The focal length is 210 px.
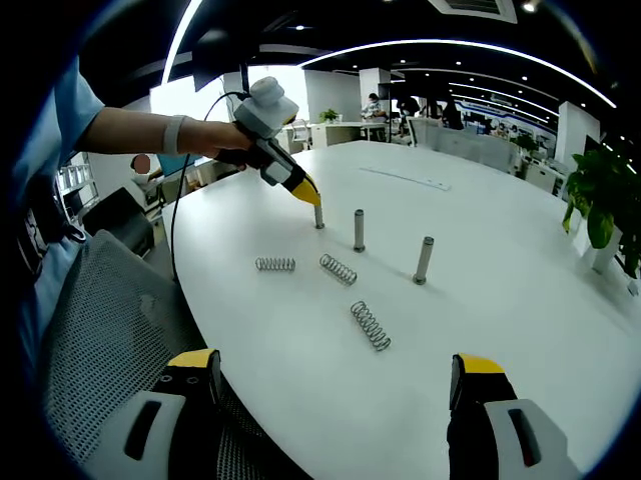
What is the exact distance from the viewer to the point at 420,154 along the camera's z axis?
32.48 inches

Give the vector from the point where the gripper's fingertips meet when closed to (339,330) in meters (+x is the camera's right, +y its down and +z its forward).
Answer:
(0.005, 0.010, 0.066)

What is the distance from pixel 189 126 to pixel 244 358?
10.63 inches

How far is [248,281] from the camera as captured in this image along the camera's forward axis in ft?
0.835

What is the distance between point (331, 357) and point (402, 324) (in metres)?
0.075

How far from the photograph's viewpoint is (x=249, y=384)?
0.149 meters

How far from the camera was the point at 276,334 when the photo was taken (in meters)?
0.191

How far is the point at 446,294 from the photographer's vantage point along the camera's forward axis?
0.211 meters

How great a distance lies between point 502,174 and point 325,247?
0.897 meters

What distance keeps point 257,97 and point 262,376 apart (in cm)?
29.5

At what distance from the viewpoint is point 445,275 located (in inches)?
9.22

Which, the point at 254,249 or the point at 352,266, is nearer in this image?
the point at 352,266

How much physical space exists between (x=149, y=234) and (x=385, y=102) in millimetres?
3900

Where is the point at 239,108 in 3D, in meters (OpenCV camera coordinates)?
(-0.112, -0.183, 0.202)

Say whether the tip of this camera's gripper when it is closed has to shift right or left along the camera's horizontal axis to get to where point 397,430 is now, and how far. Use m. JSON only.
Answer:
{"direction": "right", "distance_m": 0.046}

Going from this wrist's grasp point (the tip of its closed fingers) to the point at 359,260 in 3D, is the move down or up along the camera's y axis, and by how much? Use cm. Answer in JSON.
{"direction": "up", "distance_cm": 5.4}

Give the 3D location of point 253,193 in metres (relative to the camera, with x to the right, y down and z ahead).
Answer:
(-0.198, -0.161, 0.520)

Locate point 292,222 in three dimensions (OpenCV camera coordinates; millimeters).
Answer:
(-63, -56, 366)

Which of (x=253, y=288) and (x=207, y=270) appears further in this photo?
(x=207, y=270)

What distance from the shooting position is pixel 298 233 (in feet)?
1.102

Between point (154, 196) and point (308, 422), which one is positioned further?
point (154, 196)

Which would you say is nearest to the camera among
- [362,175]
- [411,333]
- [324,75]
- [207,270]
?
[411,333]

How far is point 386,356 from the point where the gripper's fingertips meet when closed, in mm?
66

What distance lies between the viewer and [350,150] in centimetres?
90.5

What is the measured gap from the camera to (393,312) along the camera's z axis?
20.2 centimetres

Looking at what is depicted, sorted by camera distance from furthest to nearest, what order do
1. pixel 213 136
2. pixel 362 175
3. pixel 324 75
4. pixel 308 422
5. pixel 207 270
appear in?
pixel 324 75, pixel 362 175, pixel 207 270, pixel 213 136, pixel 308 422

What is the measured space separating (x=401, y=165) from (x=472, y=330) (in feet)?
2.026
